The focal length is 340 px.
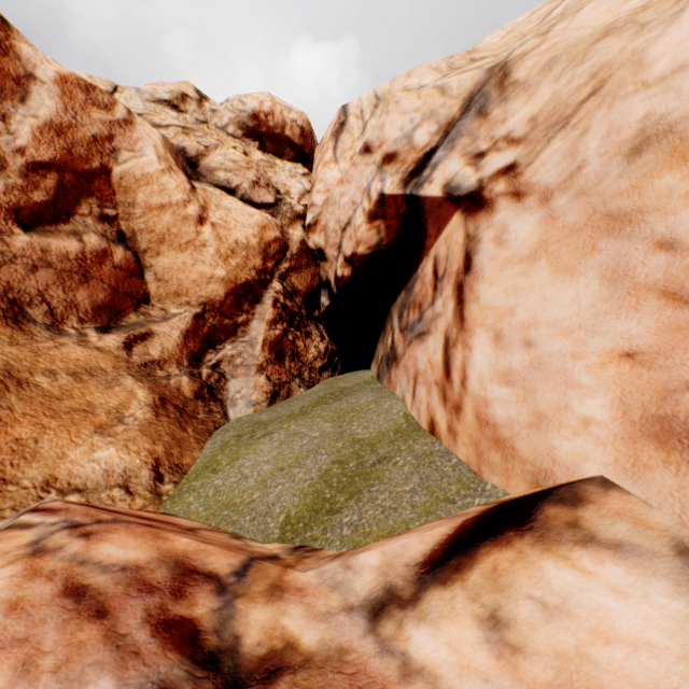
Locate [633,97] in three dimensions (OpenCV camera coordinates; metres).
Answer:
(2.92, -2.50, 3.48)

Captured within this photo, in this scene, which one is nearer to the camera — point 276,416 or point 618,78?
point 618,78

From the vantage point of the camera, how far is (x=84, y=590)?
274cm

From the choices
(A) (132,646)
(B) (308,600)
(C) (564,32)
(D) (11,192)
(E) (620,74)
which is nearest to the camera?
(A) (132,646)

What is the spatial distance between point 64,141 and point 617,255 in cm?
927

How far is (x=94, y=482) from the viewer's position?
17.8 feet

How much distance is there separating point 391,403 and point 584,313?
4.85 metres

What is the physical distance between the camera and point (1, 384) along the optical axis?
5.11 meters

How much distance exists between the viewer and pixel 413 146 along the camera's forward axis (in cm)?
691

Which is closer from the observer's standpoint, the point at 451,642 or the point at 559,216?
the point at 451,642

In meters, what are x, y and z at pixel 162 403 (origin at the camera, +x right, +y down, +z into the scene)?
(-3.92, 1.26, 7.39)

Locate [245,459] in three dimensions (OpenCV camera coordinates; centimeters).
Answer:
(-197, 230, 690)

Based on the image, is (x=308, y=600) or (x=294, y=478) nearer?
(x=308, y=600)

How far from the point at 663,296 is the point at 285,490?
534 centimetres

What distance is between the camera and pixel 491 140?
543 centimetres

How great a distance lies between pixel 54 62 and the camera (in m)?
6.64

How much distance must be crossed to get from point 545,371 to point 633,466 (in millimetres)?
1181

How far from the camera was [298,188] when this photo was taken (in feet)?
38.6

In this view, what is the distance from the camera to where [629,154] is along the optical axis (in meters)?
3.37

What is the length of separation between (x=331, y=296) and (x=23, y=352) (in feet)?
24.3

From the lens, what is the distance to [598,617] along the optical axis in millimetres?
2178

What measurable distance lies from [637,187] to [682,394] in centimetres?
194

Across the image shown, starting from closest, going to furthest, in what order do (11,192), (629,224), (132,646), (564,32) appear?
(132,646) < (629,224) < (564,32) < (11,192)
